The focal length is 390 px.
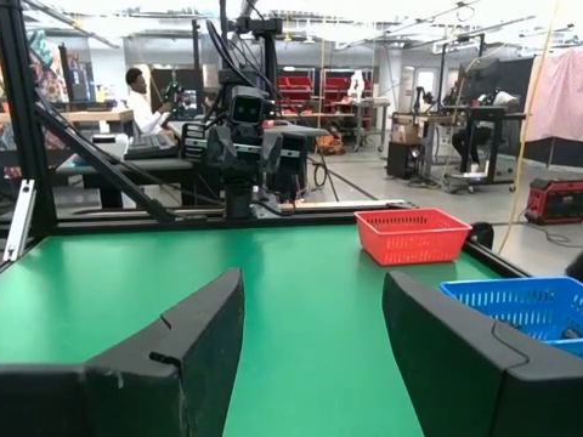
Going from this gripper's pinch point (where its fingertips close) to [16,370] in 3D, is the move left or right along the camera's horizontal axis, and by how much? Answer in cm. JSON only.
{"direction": "left", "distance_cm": 3.1}

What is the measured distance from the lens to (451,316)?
0.248ft

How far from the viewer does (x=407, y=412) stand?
36.0 cm

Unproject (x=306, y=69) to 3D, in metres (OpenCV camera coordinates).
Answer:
(0.166, -1.672, 4.418)

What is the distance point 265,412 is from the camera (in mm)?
352

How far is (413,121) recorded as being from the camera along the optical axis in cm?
417.3

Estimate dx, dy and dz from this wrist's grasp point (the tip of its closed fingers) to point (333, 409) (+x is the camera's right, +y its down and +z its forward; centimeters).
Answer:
(3.1, 15.7, 25.0)

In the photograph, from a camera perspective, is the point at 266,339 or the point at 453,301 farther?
the point at 266,339

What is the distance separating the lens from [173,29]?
13.391 feet

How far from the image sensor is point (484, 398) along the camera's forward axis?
6.2 cm

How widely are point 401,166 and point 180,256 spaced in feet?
12.42

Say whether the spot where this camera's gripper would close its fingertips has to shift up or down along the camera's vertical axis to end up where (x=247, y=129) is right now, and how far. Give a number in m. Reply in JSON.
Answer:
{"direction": "up", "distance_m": 0.152}

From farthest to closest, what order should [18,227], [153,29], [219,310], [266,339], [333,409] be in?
[153,29] > [18,227] > [266,339] > [333,409] > [219,310]

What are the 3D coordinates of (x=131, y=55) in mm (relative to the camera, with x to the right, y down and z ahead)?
(-1696, -1731, 4086)

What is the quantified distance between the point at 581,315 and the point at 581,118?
4.16 metres

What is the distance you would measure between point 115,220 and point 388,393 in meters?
0.65

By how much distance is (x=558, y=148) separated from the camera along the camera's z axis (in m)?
4.14

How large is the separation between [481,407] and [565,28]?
552.2 centimetres

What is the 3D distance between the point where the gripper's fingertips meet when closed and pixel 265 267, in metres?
0.54

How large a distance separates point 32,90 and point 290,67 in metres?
4.05

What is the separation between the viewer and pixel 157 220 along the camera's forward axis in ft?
2.64

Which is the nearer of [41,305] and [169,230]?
[41,305]

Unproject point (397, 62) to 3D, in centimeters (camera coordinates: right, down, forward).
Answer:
(124.9, -184.2, 466.6)

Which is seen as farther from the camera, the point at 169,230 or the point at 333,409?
the point at 169,230

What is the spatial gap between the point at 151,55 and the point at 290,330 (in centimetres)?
436.3

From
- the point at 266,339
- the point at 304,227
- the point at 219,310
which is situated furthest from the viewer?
the point at 304,227

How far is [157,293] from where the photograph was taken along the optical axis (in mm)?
557
